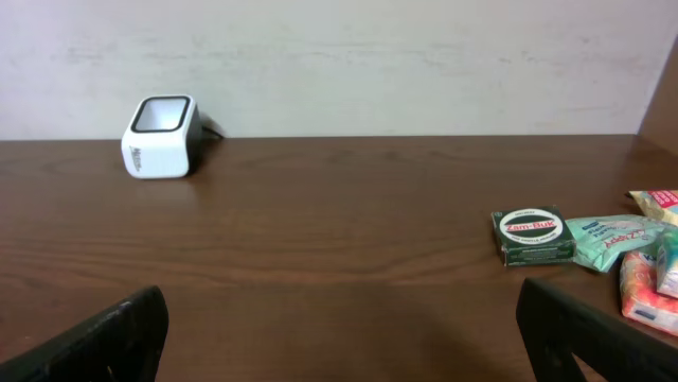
depth reading for the dark green Zam-Buk box = 332 millimeters
the packet @ 608,235 distance to camera = 338 millimeters
grip width for the dark green Zam-Buk box = 70 millimeters
